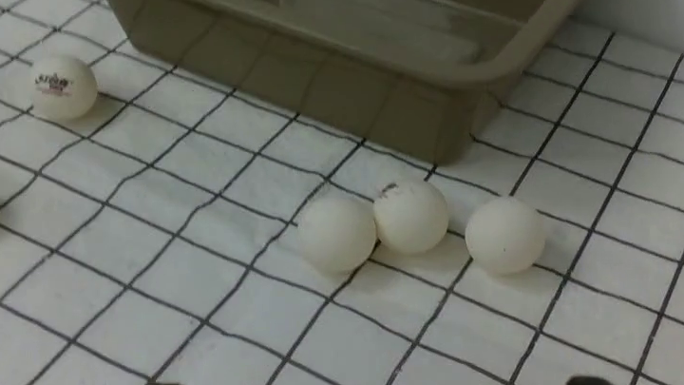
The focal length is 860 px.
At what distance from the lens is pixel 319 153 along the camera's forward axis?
0.509m

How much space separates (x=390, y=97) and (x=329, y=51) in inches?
1.63

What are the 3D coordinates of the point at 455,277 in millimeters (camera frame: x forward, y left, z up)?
(439, -58, -43)

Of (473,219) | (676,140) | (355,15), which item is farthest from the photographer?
(355,15)

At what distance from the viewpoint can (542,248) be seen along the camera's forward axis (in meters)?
0.430

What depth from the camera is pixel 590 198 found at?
48.4 cm

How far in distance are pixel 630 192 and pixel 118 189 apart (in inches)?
11.36

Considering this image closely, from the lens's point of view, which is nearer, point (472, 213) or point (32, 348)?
point (32, 348)

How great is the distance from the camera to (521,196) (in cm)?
48.4

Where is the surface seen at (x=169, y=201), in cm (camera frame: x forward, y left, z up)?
(47.8, 9.5, -0.5)

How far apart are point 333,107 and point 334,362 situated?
0.170 m

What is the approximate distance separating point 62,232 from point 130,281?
54 millimetres

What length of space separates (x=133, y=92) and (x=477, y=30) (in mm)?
236

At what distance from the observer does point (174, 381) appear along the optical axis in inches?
15.45

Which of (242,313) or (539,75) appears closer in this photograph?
(242,313)

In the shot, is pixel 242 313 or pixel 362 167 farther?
pixel 362 167

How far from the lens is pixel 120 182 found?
1.606ft

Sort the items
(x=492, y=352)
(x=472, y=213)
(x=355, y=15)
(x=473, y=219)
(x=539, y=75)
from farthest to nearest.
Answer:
(x=355, y=15) > (x=539, y=75) > (x=472, y=213) > (x=473, y=219) > (x=492, y=352)

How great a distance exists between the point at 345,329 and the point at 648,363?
0.470ft

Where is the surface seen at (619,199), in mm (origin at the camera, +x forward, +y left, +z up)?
(483, -156, -4)

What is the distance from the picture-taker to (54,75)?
0.506 metres

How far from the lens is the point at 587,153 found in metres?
0.512

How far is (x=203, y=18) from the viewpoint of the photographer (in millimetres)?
505
